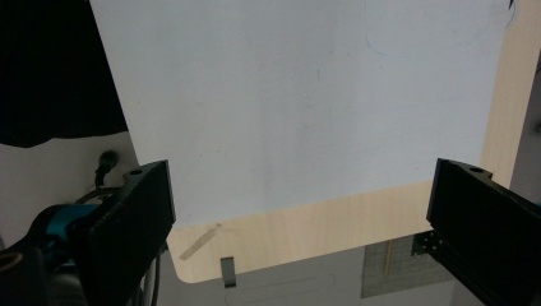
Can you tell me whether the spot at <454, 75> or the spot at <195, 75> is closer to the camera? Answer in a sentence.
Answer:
Between the spot at <454, 75> and the spot at <195, 75>, the one closer to the camera is the spot at <195, 75>.
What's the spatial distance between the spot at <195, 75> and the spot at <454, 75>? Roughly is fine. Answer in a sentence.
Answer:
The spot at <195, 75> and the spot at <454, 75> sit about 36 centimeters from each other.
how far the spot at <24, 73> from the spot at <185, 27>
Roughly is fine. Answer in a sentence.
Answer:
The segment joining the spot at <24, 73> and the spot at <185, 27> has a length of 23 centimeters.
